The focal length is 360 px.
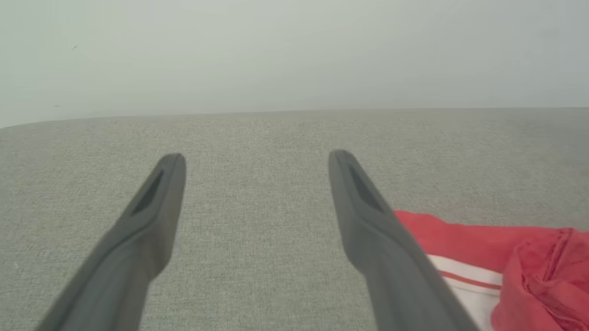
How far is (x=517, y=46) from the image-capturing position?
66.8 centimetres

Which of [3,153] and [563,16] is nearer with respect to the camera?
[3,153]

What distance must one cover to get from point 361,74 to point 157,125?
0.386 metres

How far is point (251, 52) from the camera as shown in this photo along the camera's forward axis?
622mm

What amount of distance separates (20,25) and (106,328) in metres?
0.710

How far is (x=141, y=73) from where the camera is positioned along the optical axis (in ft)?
2.055

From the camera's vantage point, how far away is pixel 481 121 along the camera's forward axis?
0.473 m

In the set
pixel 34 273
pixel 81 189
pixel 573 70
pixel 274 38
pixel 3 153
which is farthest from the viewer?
pixel 573 70

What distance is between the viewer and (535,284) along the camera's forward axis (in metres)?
0.197

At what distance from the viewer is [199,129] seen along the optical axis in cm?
44.5

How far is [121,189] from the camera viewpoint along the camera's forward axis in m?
0.333

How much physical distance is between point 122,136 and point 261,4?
1.038 ft

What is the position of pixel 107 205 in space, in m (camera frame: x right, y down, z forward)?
(-0.166, 0.036, 0.314)

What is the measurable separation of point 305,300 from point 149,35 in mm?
527

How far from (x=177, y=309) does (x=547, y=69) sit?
0.783 metres

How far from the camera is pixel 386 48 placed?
644 millimetres

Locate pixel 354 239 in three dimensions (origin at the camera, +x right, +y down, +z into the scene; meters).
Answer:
(0.013, 0.016, 0.084)

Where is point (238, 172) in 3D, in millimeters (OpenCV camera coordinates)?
(-56, 6, 361)

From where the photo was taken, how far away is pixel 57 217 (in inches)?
11.81

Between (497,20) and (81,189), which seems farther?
(497,20)

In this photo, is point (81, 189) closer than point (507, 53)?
Yes

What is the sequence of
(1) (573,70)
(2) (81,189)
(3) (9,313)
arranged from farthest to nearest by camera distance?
(1) (573,70)
(2) (81,189)
(3) (9,313)

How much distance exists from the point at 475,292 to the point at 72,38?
0.672 metres
